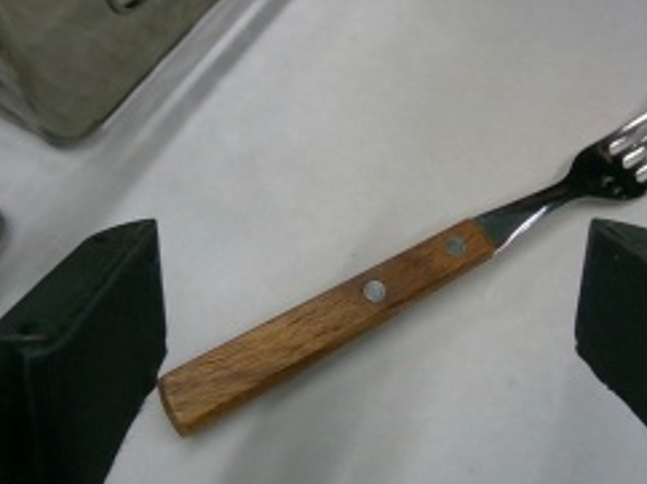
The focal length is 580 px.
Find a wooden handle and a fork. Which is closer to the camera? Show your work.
Wooden handle: at (231, 375), depth ≈ 14.7 cm
Fork: at (629, 164), depth ≈ 19.5 cm
Depths: 14.7 < 19.5
Answer: wooden handle
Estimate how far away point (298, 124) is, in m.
0.201
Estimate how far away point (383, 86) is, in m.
0.211
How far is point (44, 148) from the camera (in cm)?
19.2
